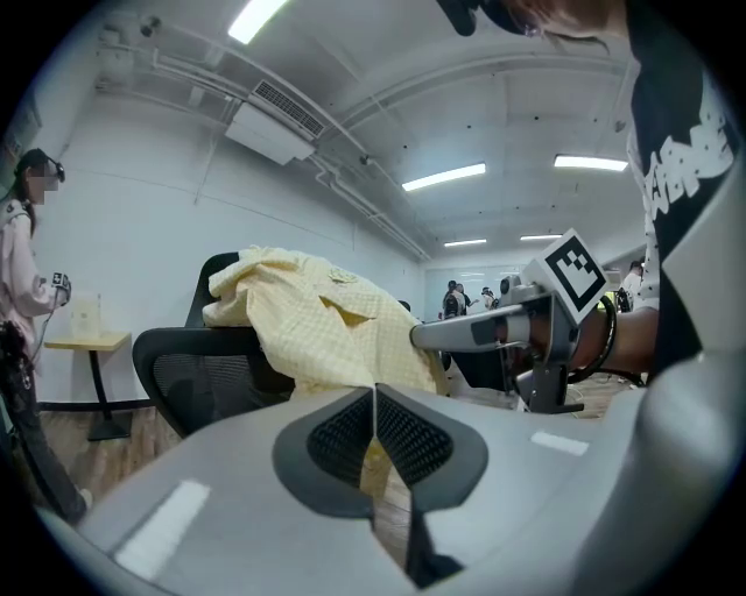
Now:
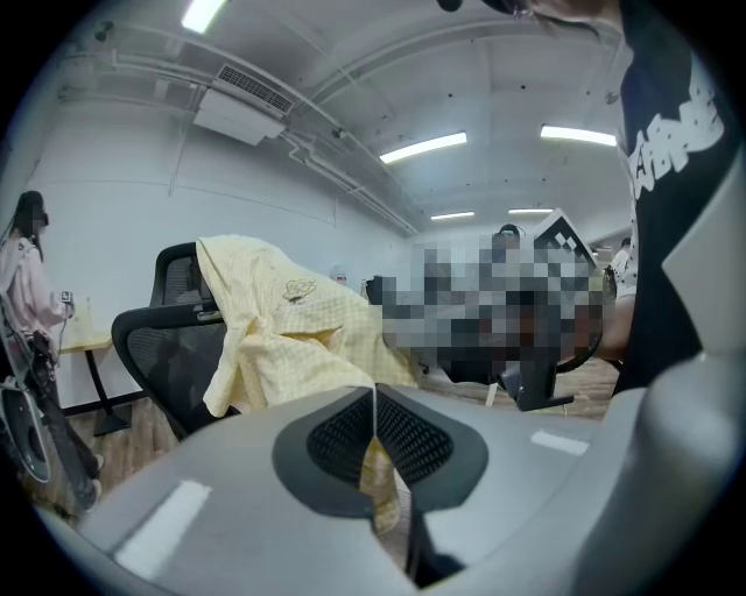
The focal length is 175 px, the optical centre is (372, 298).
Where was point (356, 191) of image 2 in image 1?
[375, 217]
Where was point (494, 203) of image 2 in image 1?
[506, 230]
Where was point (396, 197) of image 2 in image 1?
[411, 223]
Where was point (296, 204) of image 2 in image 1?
[318, 226]
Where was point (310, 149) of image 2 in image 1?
[336, 174]
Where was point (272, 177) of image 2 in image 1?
[297, 198]
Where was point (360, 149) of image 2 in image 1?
[383, 176]
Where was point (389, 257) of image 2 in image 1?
[403, 282]
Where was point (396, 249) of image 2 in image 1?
[409, 274]
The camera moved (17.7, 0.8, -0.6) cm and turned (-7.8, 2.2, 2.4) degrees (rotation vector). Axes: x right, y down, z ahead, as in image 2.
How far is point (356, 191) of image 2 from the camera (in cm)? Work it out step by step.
In image 1: (375, 217)
Lens distortion: too large to triangulate
Estimated depth ≈ 309.5 cm
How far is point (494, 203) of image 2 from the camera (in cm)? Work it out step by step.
In image 1: (506, 230)
Lens distortion: too large to triangulate
Estimated depth ≈ 449.6 cm
